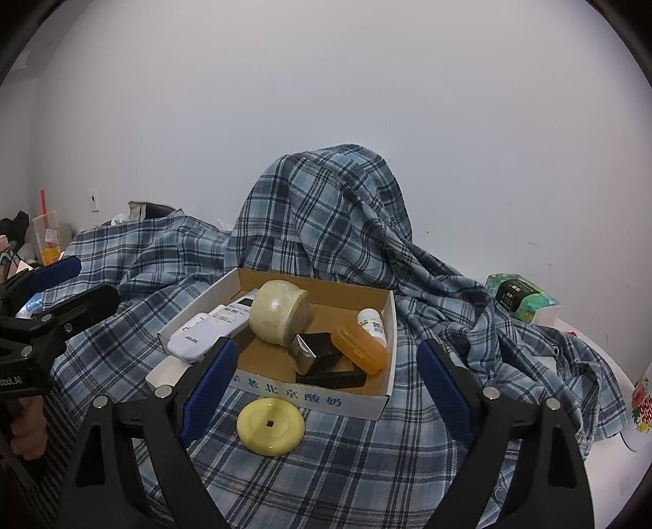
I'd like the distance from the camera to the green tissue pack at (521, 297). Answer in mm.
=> I'd estimate 316 millimeters.
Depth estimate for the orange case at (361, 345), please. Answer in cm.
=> Around 23 centimeters.
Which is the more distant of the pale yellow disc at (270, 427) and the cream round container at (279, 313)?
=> The cream round container, it's more distant.
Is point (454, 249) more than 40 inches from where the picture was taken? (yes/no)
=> No
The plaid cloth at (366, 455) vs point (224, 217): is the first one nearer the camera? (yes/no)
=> Yes
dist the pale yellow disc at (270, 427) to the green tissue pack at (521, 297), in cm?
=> Straight line: 40 centimeters.
